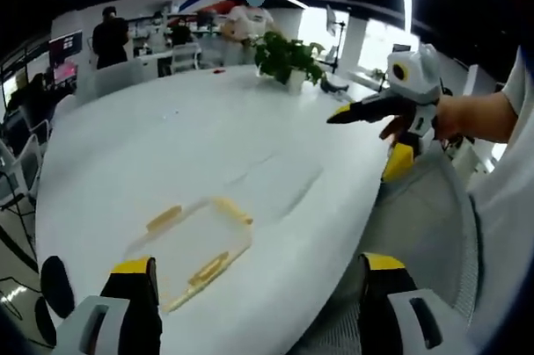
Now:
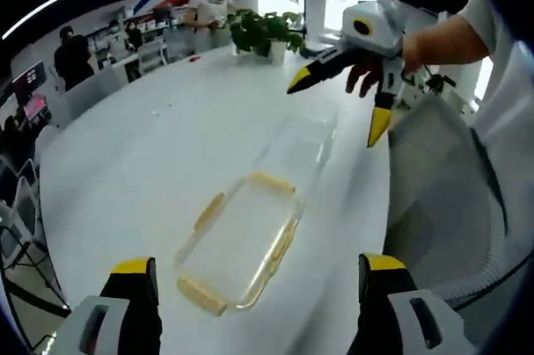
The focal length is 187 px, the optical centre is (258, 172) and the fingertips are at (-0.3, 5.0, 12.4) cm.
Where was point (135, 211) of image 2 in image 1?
[114, 199]
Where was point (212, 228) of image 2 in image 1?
[164, 235]
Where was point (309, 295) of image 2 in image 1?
[230, 317]
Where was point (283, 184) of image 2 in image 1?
[241, 215]
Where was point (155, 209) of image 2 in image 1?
[128, 203]
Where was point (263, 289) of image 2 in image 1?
[187, 300]
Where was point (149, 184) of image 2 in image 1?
[132, 179]
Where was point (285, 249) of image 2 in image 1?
[217, 273]
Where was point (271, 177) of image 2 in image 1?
[232, 206]
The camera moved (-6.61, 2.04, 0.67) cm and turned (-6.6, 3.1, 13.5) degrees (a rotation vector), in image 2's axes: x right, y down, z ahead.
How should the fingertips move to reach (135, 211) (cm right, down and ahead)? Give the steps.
Same point in image 1: (114, 199)
Lens distortion: too large to triangulate
Depth by eye: about 24.9 cm
Right of the camera: about -19.8 cm
Down from the camera: about 6.3 cm
Offset = (right, down, depth) - fingertips = (-19.8, 6.3, 24.9) - (-0.3, 5.0, 12.4) = (-19.5, 1.3, 12.5) cm
Would closing now pinch that exact spot? no
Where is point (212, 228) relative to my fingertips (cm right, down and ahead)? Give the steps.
Same point in image 1: (164, 235)
Lens distortion: too large to triangulate
Depth by eye: about 23.6 cm
Right of the camera: about -6.1 cm
Down from the camera: about 7.5 cm
Offset = (right, down, depth) - fingertips = (-6.1, 7.5, 23.6) - (-0.3, 5.0, 12.4) = (-5.8, 2.5, 11.2) cm
Would closing now pinch that exact spot? no
